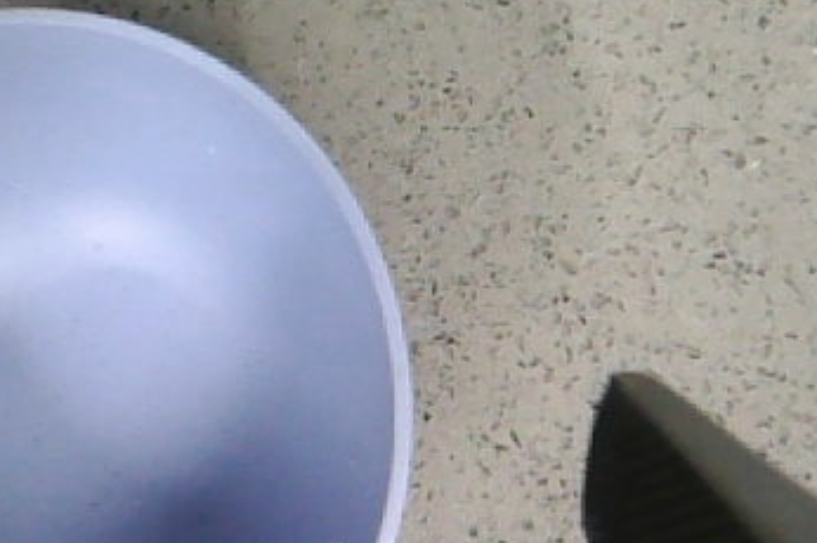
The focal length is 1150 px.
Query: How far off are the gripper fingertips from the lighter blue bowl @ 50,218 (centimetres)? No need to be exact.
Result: About 17 centimetres
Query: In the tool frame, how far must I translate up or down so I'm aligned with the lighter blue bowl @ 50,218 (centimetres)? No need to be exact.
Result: Down: 4 centimetres
